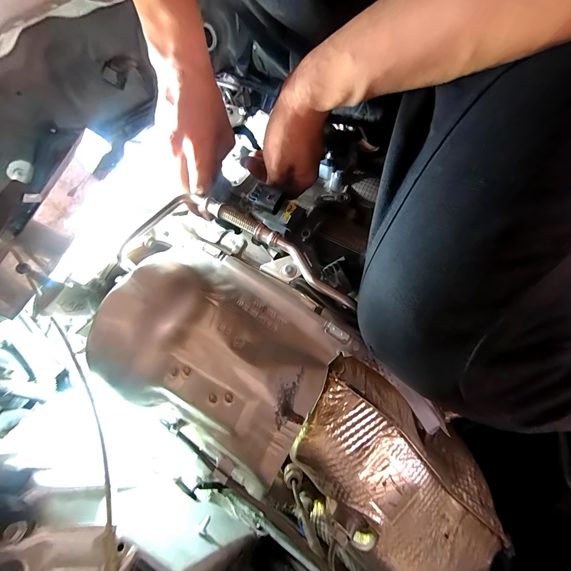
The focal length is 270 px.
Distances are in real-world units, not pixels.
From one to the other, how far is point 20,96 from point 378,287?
599 mm

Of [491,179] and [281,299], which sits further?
[281,299]

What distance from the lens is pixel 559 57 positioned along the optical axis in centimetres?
16.3

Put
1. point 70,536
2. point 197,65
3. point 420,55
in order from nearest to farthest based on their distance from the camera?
1. point 420,55
2. point 70,536
3. point 197,65

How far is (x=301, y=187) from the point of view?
0.312 m

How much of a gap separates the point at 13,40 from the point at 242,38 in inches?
16.53

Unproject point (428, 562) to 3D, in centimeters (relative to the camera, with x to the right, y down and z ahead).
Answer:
(12.1, 23.6, 23.2)

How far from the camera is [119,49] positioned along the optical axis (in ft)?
1.666

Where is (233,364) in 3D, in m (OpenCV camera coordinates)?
(-0.043, 0.066, 0.226)

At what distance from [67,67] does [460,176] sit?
2.072 feet

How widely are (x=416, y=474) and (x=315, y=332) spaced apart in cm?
15.1

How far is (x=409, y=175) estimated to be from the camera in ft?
0.688

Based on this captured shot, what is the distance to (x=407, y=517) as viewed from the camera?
0.235 m

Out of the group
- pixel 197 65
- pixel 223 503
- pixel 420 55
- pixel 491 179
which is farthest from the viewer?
pixel 223 503

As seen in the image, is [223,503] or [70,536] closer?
[70,536]

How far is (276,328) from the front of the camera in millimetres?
242

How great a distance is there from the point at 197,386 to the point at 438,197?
0.754 feet

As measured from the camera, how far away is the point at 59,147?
476mm

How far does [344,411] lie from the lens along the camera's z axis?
222 millimetres

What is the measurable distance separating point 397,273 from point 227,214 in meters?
0.166

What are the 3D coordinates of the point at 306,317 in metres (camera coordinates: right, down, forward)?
(0.019, 0.029, 0.245)

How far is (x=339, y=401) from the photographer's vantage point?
0.223 metres

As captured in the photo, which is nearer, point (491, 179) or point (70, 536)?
point (491, 179)
